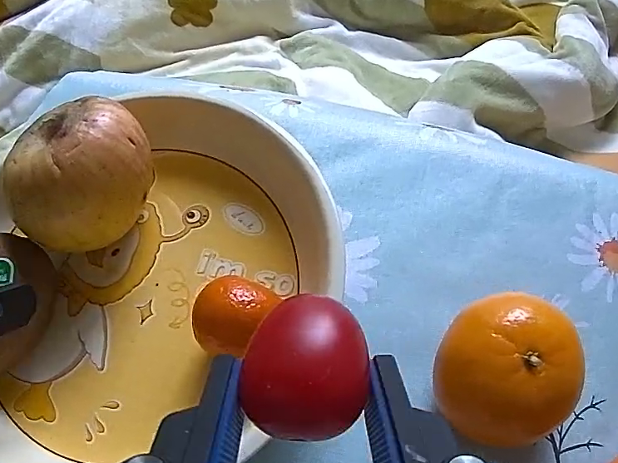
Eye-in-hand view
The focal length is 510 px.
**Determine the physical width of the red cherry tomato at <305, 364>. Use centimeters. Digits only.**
2.8

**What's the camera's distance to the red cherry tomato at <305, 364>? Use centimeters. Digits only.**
10.4

